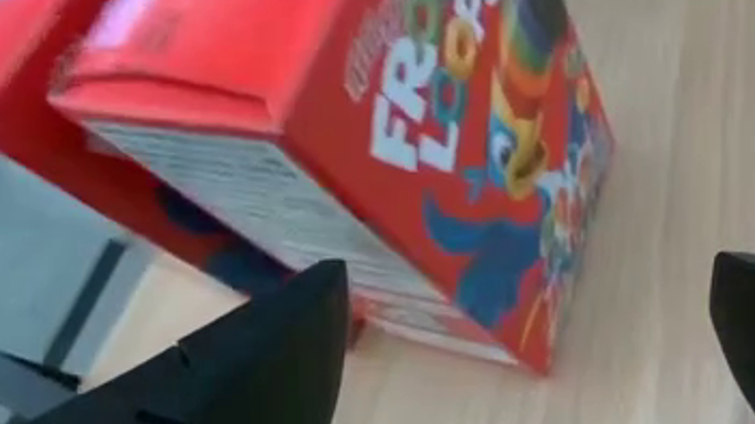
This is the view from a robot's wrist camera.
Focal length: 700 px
The distance between the lens and the box at (330, 65) is 9.0 centimeters.
For the fingers to line up with the box at (330, 65), the hand should shift 2.7 centimeters left.
In my own camera frame, to point at the box at (330, 65) I have to go up.
